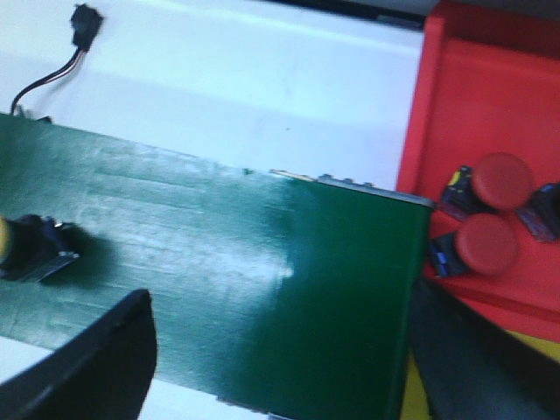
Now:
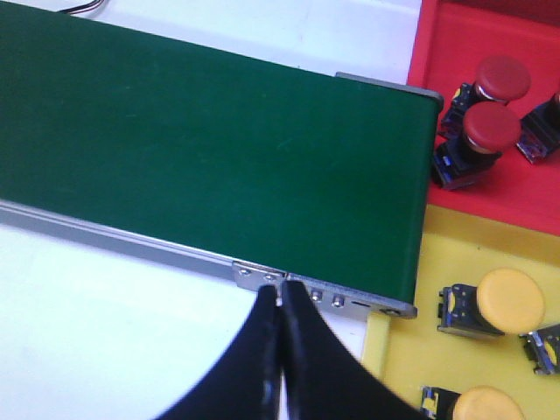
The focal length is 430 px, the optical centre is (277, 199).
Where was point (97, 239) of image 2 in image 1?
hidden
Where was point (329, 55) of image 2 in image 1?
[320, 114]
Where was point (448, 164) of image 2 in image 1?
[443, 261]
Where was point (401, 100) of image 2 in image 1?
[387, 210]
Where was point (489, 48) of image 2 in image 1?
[500, 96]
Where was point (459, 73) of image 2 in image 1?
[464, 129]
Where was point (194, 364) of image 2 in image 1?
out of view
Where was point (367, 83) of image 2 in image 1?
[351, 191]
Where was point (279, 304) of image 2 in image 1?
on the gripper
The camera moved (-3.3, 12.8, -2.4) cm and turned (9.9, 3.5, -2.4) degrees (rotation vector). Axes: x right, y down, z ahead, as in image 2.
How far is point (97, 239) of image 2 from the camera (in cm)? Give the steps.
Same point in image 1: hidden, so can't triangulate
Depth ≈ 33.1 cm
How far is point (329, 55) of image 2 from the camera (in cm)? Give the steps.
Same point in image 1: (320, 114)
Lens distortion: small
With the camera's turn undone = (320, 114) rotated by (-9.9, -3.5, 2.4) degrees = (295, 191)
Shift in y = 191 − 55 = 136 px
Pixels from centre = 191 − 199 = -8 px
Depth = (focal length × move down − pixels from centre × move ahead) / shift = (430 × 12.8 − (-8) × (-2.4)) / 136 = (5504 − 19.2) / 136 = 5484.8 / 136 = 40.3 cm
